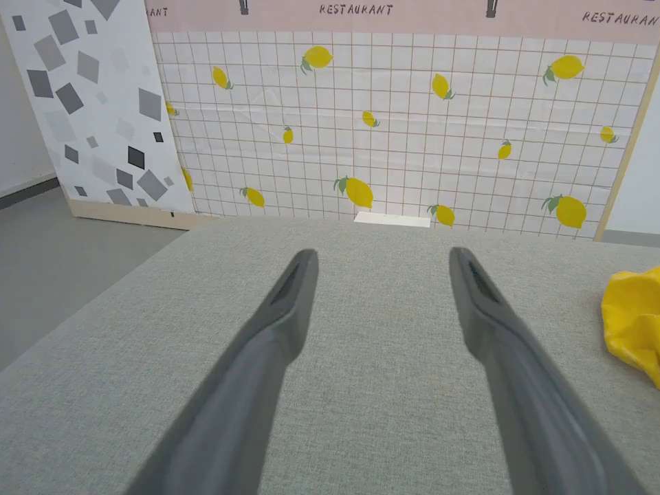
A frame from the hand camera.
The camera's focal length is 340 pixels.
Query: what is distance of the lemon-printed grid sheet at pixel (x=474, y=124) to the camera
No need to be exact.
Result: The camera is 83 centimeters from the lemon-printed grid sheet at pixel (x=474, y=124).
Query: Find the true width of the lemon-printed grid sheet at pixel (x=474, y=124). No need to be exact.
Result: Approximately 45 centimeters.
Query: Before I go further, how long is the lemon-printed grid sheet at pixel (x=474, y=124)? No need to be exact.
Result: Probably 120 centimeters.
